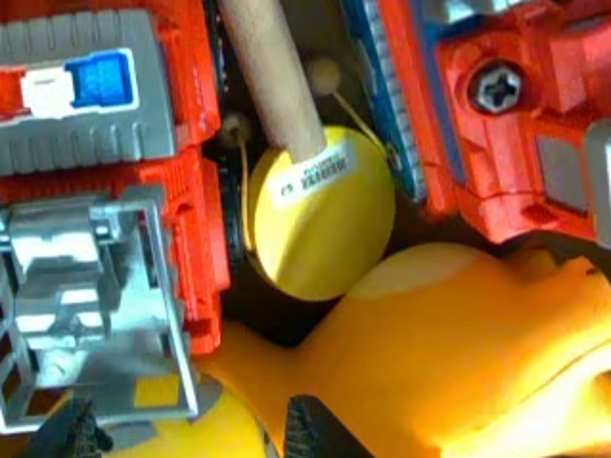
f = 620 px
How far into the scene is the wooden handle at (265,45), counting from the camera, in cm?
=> 15.2 cm.
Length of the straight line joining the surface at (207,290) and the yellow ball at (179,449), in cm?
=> 3.3 cm.
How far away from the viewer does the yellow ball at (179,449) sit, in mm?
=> 126 mm.
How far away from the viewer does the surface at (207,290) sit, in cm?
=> 12.9 cm.
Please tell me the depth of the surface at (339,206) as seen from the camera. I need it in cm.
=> 17.4 cm.
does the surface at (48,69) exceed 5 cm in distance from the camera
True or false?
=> True.
